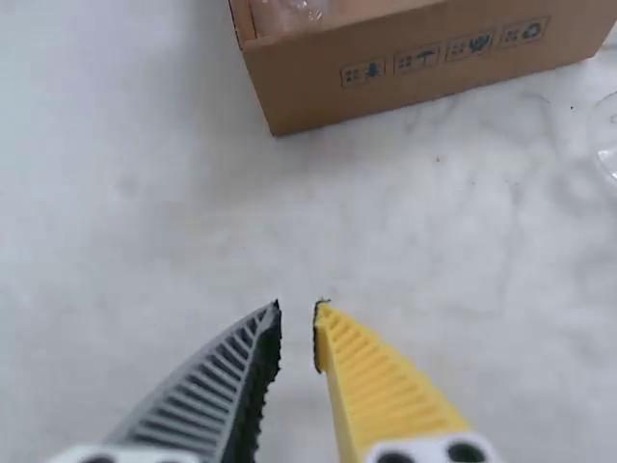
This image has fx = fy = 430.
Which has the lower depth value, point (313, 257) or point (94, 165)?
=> Point (313, 257), I think.
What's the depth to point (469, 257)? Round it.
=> I'd say 17 cm.
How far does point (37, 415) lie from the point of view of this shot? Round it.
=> I'd say 16 cm.
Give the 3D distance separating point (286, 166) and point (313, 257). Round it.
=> Close to 5 cm.
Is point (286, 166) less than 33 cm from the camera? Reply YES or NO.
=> YES
